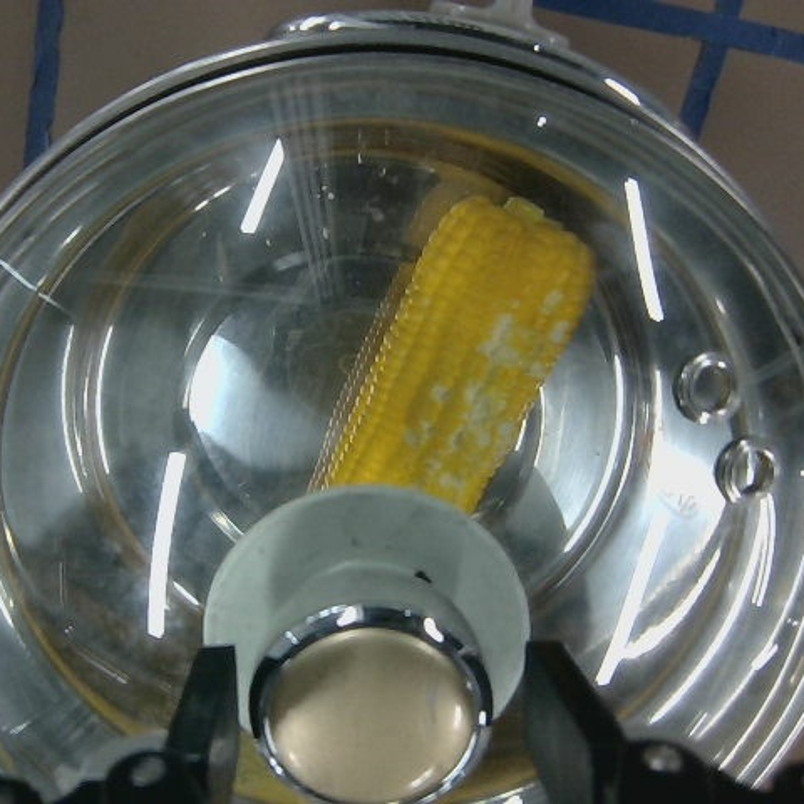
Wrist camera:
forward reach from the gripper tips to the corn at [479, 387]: 7.1 cm
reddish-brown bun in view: false
